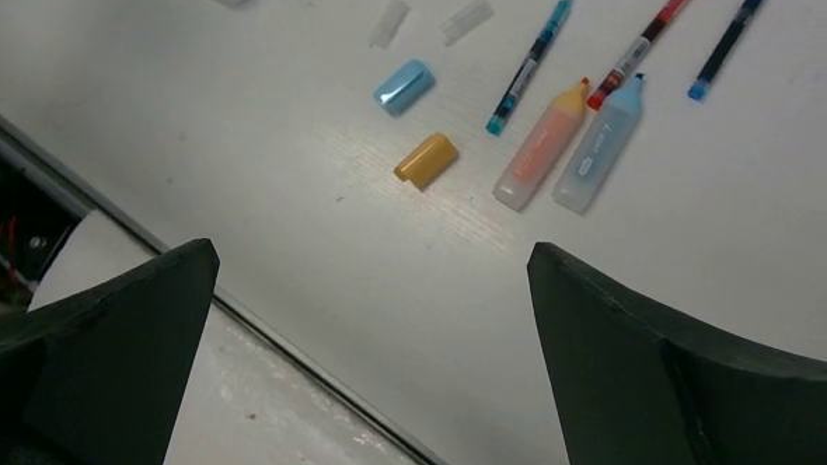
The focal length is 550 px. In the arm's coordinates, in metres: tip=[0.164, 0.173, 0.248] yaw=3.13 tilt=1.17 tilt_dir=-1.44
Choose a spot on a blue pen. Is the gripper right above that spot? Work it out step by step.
Blue pen: at (561, 13)
Spot straight below the gripper: (496, 303)
Gap right in the picture ≈ 0.058 m
Gap up in the picture ≈ 0.206 m
Picture right, in the arm's axes = (cos(yaw), sin(yaw)) = (cos(3.13), sin(3.13)) = (-1.000, 0.012)
Picture up, in the arm's axes = (-sin(yaw), cos(yaw)) = (-0.012, -1.000)
Move = gap right × picture right + gap up × picture up = 0.058 × (-1.000, 0.012) + 0.206 × (-0.012, -1.000) = (-0.060, -0.205) m
Goal = tip + move = (0.164, 0.173) + (-0.060, -0.205) = (0.104, -0.032) m
Distance to move = √((-0.060)² + (-0.205)²) = 0.214 m
Lined up (within 0.02 m)? 0.214 ≥ 0.02, so no
